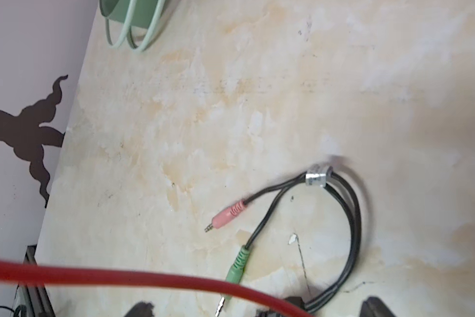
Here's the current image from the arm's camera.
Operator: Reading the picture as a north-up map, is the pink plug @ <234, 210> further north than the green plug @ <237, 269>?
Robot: Yes.
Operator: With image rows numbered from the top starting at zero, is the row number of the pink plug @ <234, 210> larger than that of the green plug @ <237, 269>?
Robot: No.
